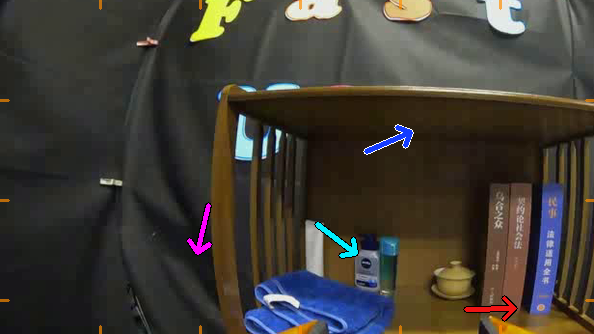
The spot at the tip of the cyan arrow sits 66.7 centimeters from the camera.
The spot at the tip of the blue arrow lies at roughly 56.6 centimeters from the camera.
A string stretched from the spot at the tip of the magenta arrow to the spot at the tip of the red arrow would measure 113.0 centimeters.
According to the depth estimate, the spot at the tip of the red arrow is 39.8 centimeters from the camera.
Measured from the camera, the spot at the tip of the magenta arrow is 120.6 centimeters away.
